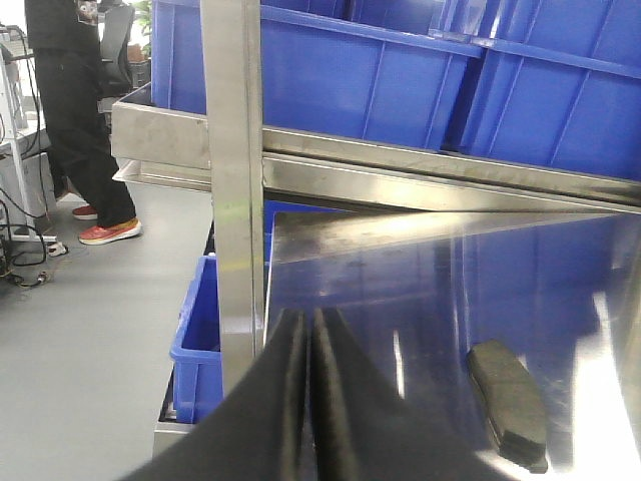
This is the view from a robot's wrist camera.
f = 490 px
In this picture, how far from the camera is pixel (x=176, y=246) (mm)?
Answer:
2478 millimetres
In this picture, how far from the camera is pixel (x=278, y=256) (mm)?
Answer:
531 millimetres
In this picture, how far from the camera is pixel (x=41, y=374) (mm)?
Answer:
1627 millimetres
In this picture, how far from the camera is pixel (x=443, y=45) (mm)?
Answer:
683 millimetres
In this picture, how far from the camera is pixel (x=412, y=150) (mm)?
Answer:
672 millimetres
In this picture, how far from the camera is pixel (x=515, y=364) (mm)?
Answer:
360 millimetres
